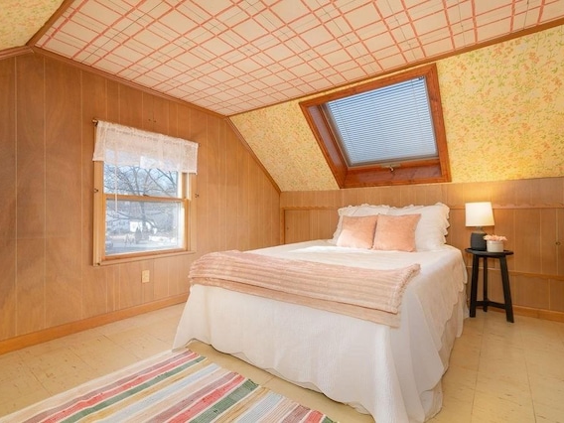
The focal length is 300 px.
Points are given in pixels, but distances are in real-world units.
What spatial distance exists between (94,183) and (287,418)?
2267 millimetres

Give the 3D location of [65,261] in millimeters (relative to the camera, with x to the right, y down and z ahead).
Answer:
(-1689, 390, 2360)

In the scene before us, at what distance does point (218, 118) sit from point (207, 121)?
0.62ft

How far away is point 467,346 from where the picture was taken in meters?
2.17

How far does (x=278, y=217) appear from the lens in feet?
14.5

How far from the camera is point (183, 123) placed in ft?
10.4

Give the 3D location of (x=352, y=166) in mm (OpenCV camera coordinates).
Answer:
(851, -551, 3717)

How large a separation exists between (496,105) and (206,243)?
2.99 meters

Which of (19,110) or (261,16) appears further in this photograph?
(19,110)

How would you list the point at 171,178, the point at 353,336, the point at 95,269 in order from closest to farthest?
the point at 353,336
the point at 95,269
the point at 171,178

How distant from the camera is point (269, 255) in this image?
2140mm

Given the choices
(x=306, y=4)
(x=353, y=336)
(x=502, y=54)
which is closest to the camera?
(x=353, y=336)

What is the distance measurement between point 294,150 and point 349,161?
68 centimetres

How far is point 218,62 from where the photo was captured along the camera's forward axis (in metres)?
2.35

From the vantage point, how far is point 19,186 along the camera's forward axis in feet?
6.94

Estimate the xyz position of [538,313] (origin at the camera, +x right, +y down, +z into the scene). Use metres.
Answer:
(2.26, 0.90, 2.70)

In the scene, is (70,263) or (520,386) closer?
(520,386)

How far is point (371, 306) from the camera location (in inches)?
53.5

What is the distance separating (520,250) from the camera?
278cm

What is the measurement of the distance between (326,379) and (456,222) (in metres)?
2.32

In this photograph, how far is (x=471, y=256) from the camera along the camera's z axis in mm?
3009

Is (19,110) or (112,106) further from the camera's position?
(112,106)

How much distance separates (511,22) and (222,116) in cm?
270
